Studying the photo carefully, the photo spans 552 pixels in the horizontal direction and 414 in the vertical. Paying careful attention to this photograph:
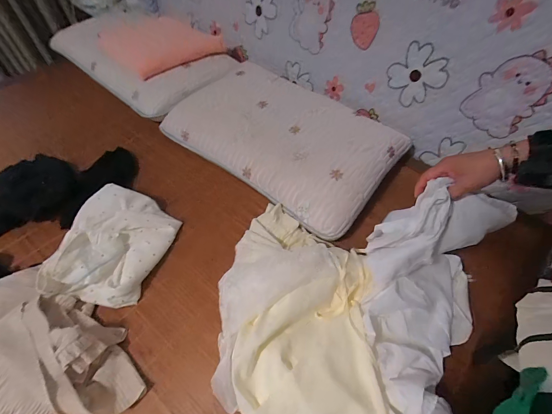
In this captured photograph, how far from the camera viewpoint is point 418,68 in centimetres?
79.6

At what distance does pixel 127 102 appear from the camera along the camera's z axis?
966 millimetres

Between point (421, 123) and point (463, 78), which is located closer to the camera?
point (463, 78)

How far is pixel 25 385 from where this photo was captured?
479 mm

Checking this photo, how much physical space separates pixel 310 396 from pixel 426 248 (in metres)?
0.328

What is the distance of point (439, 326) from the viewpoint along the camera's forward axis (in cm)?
55.8

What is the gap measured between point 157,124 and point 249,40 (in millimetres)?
474

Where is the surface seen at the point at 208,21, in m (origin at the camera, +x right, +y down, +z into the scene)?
(-0.255, -0.704, 1.135)

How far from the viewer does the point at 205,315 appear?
2.027 feet

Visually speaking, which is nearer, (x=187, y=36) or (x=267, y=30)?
(x=267, y=30)

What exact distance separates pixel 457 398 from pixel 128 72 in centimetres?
121.0

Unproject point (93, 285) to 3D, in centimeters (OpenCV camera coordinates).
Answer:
(-38.9, 17.0, 61.9)

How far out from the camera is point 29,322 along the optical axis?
53.1 cm

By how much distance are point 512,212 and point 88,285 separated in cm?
81.6

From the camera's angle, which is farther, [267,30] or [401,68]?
[267,30]

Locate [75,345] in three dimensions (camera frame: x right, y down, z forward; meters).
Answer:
(-0.349, 0.243, 0.502)

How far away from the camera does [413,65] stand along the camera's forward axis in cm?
80.2

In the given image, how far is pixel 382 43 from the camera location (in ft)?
2.700

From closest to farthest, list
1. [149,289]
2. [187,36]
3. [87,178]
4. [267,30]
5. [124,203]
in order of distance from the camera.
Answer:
[149,289], [124,203], [87,178], [267,30], [187,36]

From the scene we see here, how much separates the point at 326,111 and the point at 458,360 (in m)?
0.722

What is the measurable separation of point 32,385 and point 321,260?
1.795 ft

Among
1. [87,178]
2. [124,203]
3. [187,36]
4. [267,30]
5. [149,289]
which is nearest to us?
[149,289]

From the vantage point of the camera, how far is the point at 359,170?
2.480 ft
